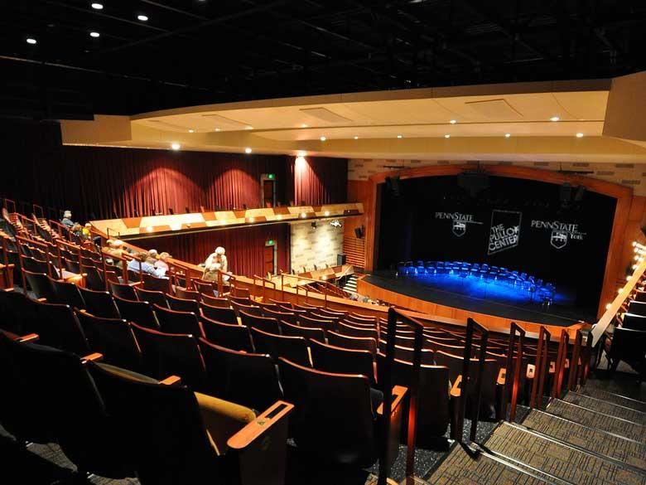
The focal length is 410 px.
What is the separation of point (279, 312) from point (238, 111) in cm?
347

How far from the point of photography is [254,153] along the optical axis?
14.5 metres

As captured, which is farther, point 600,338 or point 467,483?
point 600,338

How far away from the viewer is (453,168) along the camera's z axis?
1514cm

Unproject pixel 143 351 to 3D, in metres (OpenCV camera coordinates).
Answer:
(-1.17, 0.71, 2.67)

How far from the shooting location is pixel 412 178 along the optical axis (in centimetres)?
1658

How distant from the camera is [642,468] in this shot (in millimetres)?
2633

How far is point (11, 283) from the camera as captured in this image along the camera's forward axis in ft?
15.5

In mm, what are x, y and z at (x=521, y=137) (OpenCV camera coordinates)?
(4607, -2443, 9539)

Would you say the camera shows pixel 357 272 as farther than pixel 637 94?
Yes

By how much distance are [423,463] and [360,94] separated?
4.43 meters

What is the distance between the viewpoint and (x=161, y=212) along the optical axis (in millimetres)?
12109

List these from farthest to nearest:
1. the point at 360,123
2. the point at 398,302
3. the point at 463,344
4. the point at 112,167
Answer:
1. the point at 398,302
2. the point at 112,167
3. the point at 360,123
4. the point at 463,344

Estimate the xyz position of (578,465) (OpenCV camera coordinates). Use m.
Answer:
(1.57, 1.36, 2.52)

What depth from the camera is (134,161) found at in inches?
450

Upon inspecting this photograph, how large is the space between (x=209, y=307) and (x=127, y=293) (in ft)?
3.18

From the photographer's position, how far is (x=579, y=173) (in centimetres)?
1240

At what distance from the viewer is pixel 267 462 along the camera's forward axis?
1660 millimetres

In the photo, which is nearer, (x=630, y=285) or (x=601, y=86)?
(x=601, y=86)

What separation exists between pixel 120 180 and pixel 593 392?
11263 mm

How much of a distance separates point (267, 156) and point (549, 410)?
12.9m

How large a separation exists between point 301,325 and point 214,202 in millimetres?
9945

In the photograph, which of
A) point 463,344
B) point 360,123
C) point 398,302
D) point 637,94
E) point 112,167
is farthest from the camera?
point 398,302
